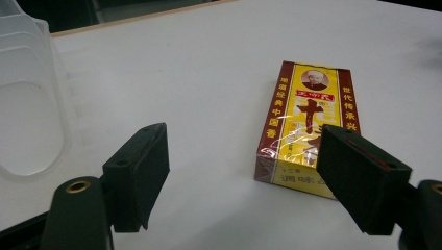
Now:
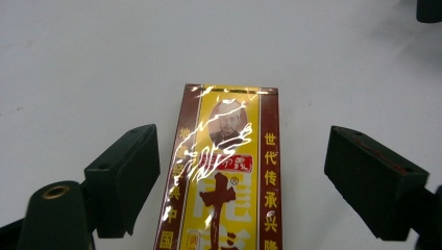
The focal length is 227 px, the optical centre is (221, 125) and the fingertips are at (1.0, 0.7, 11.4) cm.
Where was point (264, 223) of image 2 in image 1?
[346, 125]
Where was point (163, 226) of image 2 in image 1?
[271, 116]
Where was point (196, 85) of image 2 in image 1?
[290, 62]
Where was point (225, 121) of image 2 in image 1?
[313, 78]
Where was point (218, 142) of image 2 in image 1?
[308, 86]
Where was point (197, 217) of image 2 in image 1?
[296, 115]
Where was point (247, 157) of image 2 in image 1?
[330, 95]
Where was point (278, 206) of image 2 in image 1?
[356, 119]
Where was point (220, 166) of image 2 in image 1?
[310, 96]
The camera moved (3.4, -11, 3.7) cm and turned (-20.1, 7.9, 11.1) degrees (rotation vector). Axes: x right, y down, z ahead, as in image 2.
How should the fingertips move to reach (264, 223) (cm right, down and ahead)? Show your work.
Match in image 1: (346, 125)
Lens distortion: small
Without the rotation = (346, 125) rotated by (20.1, -7.9, -11.1) degrees = (306, 23)
Shift in y = 23 - 223 = -200 px
Pixels from centre = 23 - 125 = -102 px
Depth = (focal length · move down - pixels from centre · move ahead) / shift = (227 · (-11) - (-102) · 3.7) / (-200) = (-2497 - (-377.4)) / (-200) = -2119.6 / (-200) = 10.6 cm
Right of the camera = (x - centre x) · depth / focal length = (264 - 221) · 10.6 / 227 = 2.0 cm
Down from the camera = (y - centre y) · depth / focal length = (223 - 125) · 10.6 / 227 = 4.6 cm
From the fingertips = (right, down, depth) - fingertips = (2.0, 4.6, 10.6) - (1.0, 0.7, 11.4) = (1.0, 3.9, -0.8) cm
Between the fingers? no
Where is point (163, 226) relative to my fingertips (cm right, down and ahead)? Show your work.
Match in image 1: (271, 116)
Lens distortion: small
Without the rotation = (271, 116) rotated by (20.1, -7.9, -11.1) degrees = (231, 26)
Shift in y = 26 - 226 = -200 px
Pixels from centre = 26 - 125 = -99 px
Depth = (focal length · move down - pixels from centre · move ahead) / shift = (227 · (-11) - (-99) · 3.7) / (-200) = (-2497 - (-366.3)) / (-200) = -2130.7 / (-200) = 10.7 cm
Right of the camera = (x - centre x) · depth / focal length = (163 - 221) · 10.7 / 227 = -2.7 cm
Down from the camera = (y - centre y) · depth / focal length = (226 - 125) · 10.7 / 227 = 4.8 cm
From the fingertips = (right, down, depth) - fingertips = (-2.7, 4.8, 10.7) - (1.0, 0.7, 11.4) = (-3.7, 4.1, -0.7) cm
Between the fingers? no
